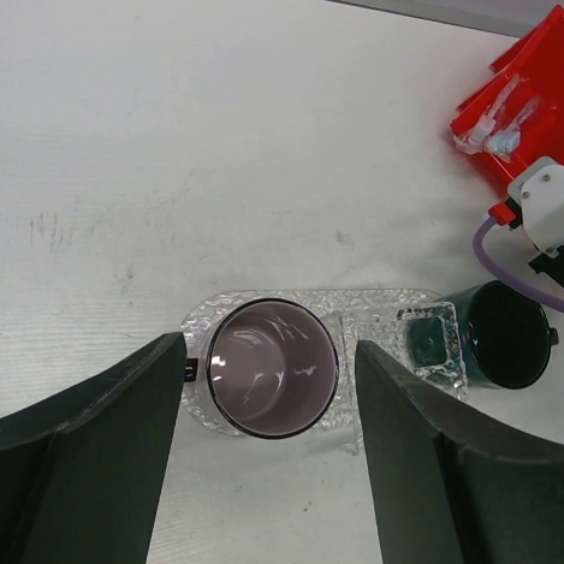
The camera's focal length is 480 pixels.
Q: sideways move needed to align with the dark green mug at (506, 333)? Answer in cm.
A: right by 20.4 cm
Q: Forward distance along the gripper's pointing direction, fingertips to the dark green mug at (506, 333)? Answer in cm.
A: around 16.3 cm
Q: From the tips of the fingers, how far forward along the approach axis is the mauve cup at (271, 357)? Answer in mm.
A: around 120 mm
